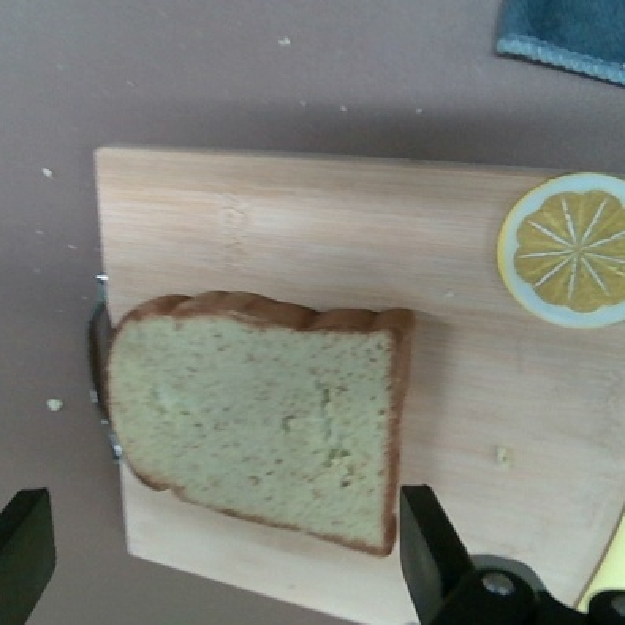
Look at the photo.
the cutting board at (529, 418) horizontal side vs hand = right
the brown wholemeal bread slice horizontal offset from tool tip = right: 0.6cm
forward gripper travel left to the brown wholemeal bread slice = 11.3cm
